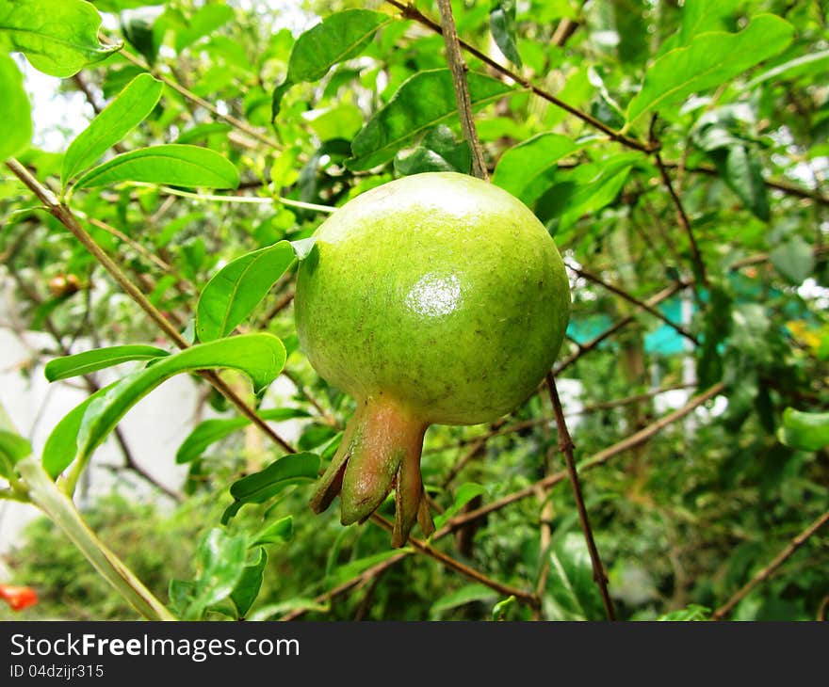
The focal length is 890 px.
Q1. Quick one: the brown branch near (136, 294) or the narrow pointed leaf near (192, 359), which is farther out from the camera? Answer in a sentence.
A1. The brown branch is further.

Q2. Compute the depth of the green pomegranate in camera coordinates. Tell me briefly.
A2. Maybe 198mm.

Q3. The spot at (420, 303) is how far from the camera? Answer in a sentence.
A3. It's 197mm away.

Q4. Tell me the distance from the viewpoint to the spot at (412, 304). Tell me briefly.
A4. Roughly 198mm.

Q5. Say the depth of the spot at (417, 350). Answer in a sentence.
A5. That's 200mm.

